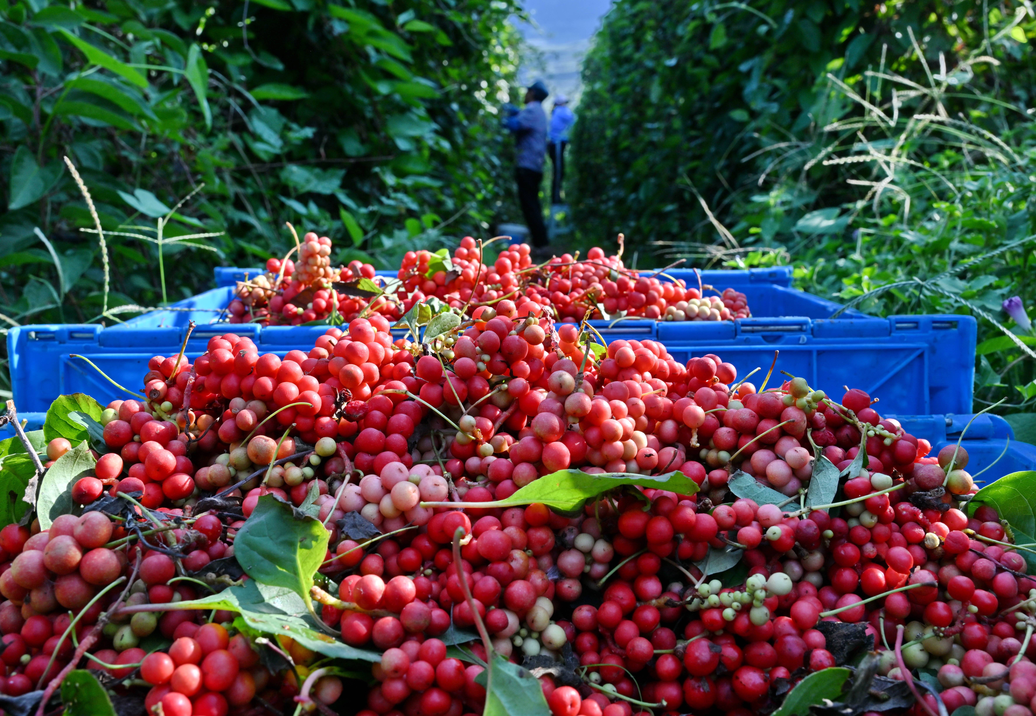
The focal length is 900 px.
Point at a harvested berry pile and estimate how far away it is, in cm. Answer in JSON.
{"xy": [472, 286], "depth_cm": 46.5}
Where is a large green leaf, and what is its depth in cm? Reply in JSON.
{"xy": [586, 488], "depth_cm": 27.6}
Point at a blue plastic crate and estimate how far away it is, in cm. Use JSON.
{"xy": [747, 346], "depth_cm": 43.8}
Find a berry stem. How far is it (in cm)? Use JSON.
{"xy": [471, 606], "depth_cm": 25.5}
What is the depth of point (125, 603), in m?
0.265
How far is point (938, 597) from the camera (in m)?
0.289
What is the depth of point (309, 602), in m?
0.264
